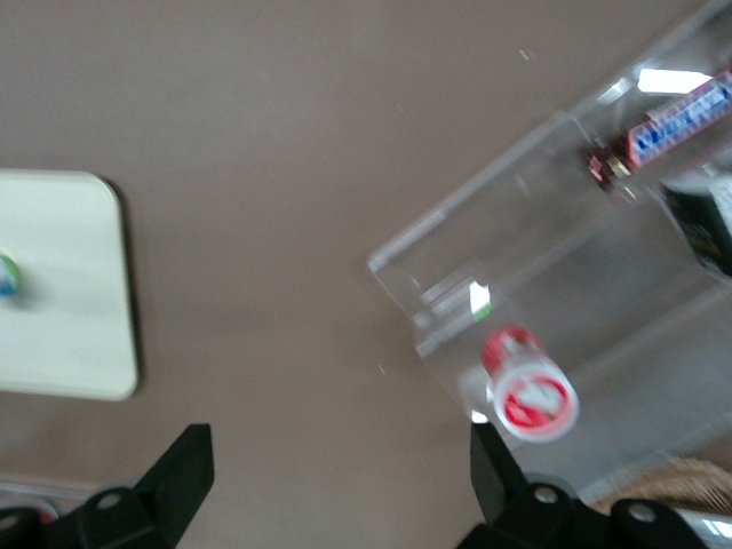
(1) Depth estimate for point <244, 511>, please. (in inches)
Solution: Roughly 22.2 in.
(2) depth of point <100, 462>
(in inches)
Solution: It's 22.4 in away.
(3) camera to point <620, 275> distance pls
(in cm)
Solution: 44.3 cm, roughly.
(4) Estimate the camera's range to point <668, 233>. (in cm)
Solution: About 42.8 cm.
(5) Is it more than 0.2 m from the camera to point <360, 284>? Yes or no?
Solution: yes
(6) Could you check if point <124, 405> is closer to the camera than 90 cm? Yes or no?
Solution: yes
